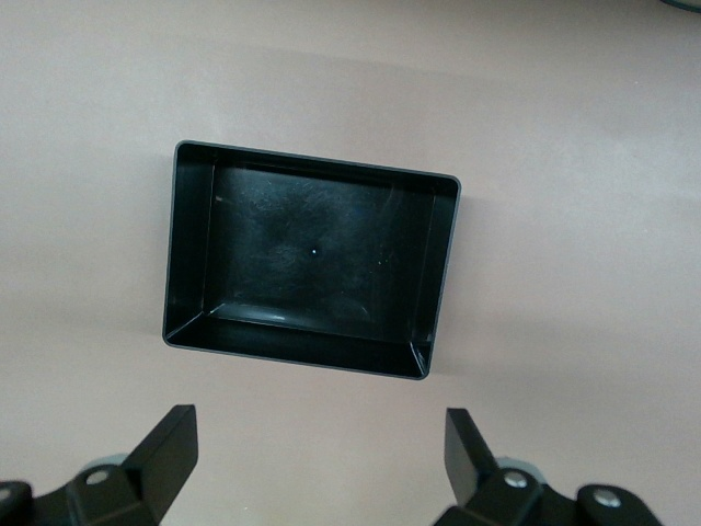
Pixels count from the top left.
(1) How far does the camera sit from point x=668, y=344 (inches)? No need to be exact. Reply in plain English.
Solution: The range from the camera to point x=668, y=344 is 23 in.
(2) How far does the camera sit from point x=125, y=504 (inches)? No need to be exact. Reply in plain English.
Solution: The range from the camera to point x=125, y=504 is 4 in.
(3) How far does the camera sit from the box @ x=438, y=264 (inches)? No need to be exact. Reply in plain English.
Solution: The range from the camera to the box @ x=438, y=264 is 21 in.
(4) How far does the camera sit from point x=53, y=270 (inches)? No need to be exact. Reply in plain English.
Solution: The range from the camera to point x=53, y=270 is 23 in.
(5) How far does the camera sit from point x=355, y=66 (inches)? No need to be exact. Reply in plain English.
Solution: The range from the camera to point x=355, y=66 is 21 in.
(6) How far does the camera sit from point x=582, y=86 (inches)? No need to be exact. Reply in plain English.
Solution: The range from the camera to point x=582, y=86 is 21 in.
